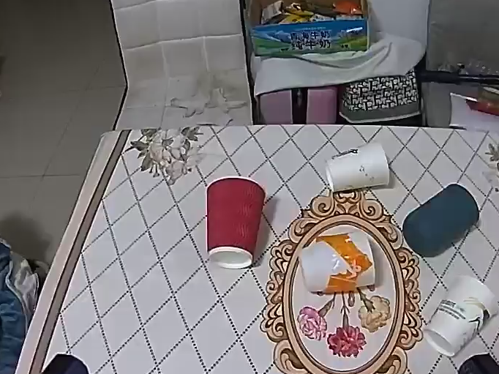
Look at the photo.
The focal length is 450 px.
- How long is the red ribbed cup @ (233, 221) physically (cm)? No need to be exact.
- It's about 13 centimeters long.
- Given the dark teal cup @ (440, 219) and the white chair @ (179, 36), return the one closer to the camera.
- Going with the dark teal cup.
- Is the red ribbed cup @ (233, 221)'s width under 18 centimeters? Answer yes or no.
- yes
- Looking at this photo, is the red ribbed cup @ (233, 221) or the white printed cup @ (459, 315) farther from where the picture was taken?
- The red ribbed cup, I'd say.
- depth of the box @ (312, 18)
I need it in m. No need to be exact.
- Somewhere near 1.17 meters.
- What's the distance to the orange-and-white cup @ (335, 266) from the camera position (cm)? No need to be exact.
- Approximately 55 centimeters.
